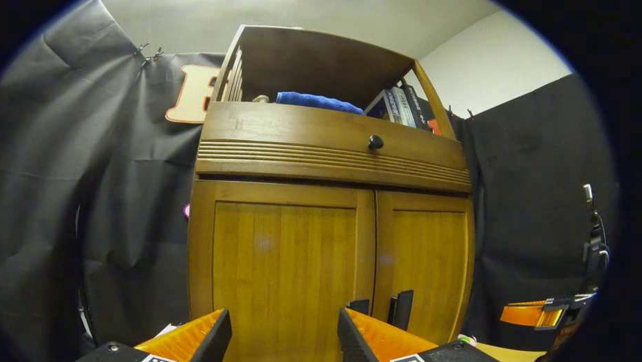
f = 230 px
**Question:** Does the gap between the lens and the spot at pixel (x=179, y=289) exceed 31 inches? Return a boolean.
**Answer:** false

**Question:** What depth would a depth sensor at the camera report for the shoe cabinet at (x=328, y=261)? (Unit: inches) Reply in plain English.
**Answer:** The camera is 11.3 inches from the shoe cabinet at (x=328, y=261).

**Question:** I want to know how far the shoe cabinet at (x=328, y=261) is from the spot at pixel (x=269, y=184). (Unit: inches) Reply in plain English.
**Answer:** They're about 5.7 inches apart.

**Question:** Find the depth of the spot at pixel (x=268, y=303). (Unit: inches) Reply in plain English.
**Answer:** Its depth is about 9.6 inches.

**Question:** Please estimate how far the spot at pixel (x=284, y=191) lies from the spot at pixel (x=394, y=271). (Unit: inches) Reply in plain English.
**Answer:** About 8.8 inches.

